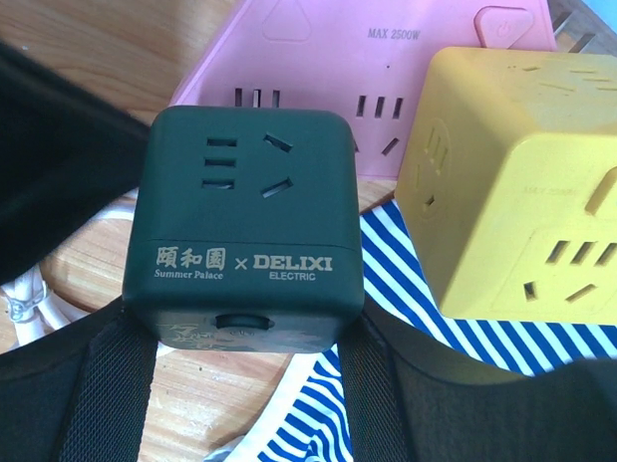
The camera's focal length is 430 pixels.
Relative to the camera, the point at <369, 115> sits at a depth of 14.9 cm.
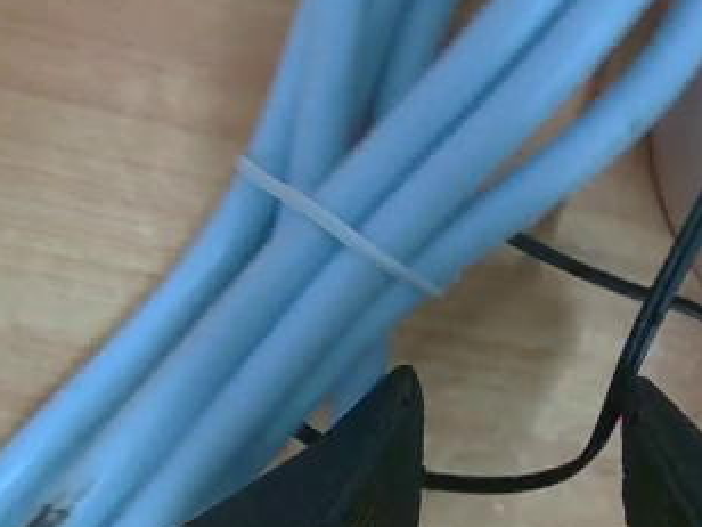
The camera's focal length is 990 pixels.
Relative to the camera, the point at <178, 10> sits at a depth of 14.9 cm.
